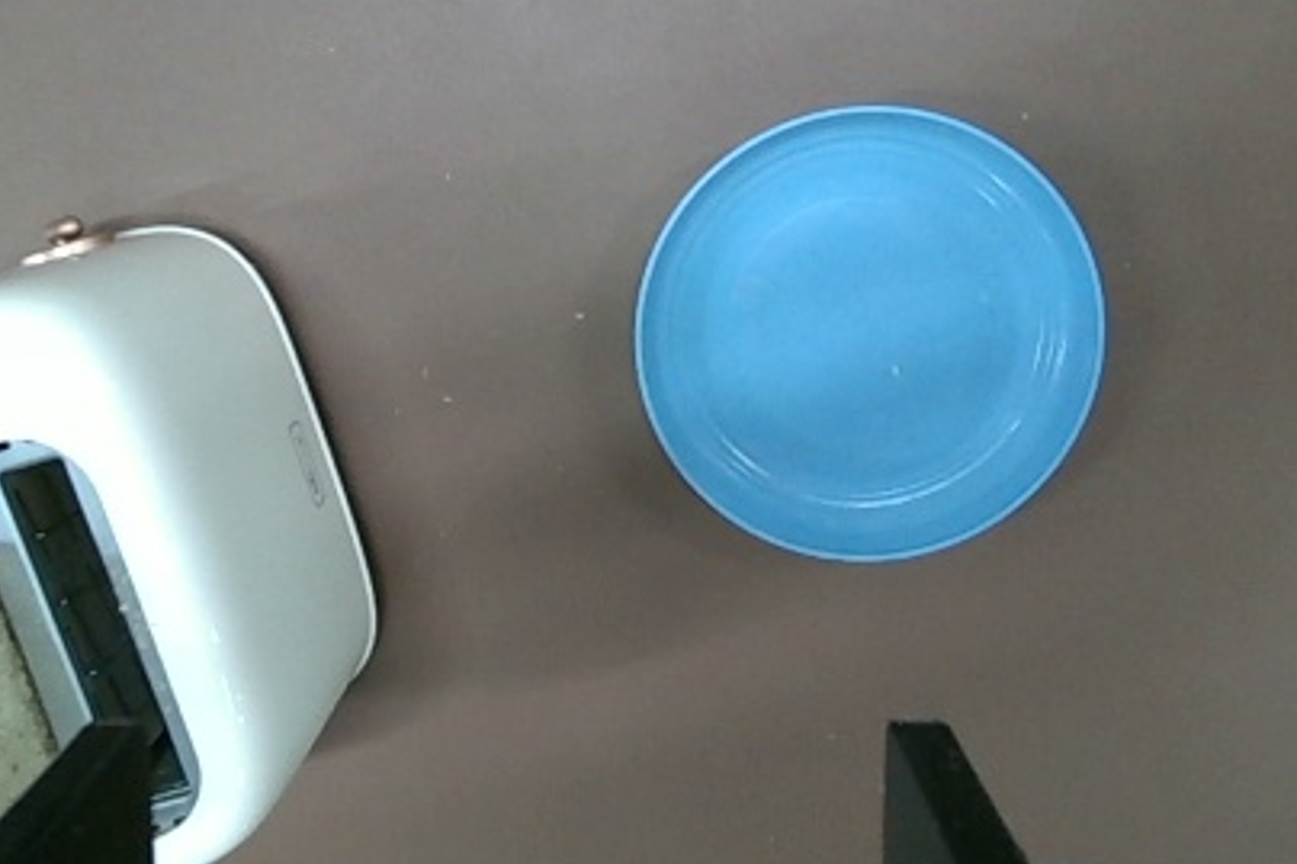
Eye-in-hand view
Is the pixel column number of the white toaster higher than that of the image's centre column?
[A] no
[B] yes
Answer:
A
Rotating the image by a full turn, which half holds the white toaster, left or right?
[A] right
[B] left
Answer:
B
